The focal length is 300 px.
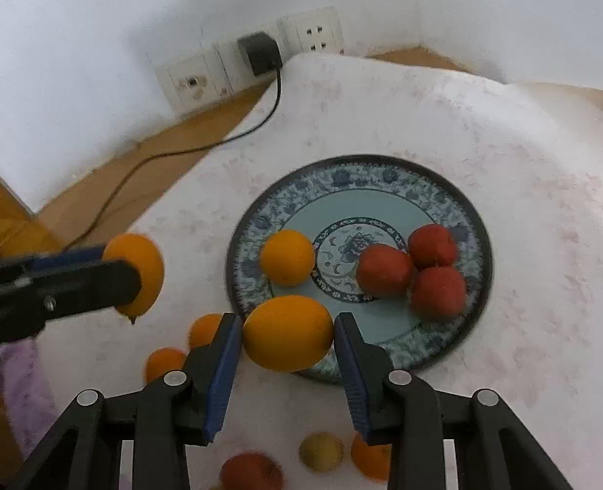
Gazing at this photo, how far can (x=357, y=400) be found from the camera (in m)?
0.079

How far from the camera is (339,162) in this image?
240mm

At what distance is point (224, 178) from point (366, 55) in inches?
12.90

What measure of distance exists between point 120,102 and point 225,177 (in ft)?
0.765

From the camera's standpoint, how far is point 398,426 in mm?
65

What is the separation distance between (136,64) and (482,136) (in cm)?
43.3

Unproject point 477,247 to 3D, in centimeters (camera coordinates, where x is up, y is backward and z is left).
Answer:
(-0.1, -17.2, -11.5)

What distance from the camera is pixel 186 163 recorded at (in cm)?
32.2

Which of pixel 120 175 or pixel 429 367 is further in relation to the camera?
pixel 120 175

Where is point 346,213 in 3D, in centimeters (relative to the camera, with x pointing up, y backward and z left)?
(2.4, -22.4, -3.4)

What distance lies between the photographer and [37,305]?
7.3cm

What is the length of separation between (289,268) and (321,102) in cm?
22.5

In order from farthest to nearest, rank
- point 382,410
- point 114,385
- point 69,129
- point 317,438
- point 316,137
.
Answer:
point 69,129 → point 316,137 → point 114,385 → point 317,438 → point 382,410

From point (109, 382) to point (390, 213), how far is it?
253 mm

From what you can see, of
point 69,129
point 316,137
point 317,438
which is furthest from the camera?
point 69,129

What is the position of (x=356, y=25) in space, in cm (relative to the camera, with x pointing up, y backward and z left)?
(33.6, -36.5, -8.8)

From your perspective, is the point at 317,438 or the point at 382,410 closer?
the point at 382,410

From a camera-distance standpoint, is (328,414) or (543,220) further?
(543,220)

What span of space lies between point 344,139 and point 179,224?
0.586ft

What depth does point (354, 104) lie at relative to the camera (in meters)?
0.304

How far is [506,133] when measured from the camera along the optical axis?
0.810 feet

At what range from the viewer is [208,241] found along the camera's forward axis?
241 mm

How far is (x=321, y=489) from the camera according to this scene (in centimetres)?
12.2
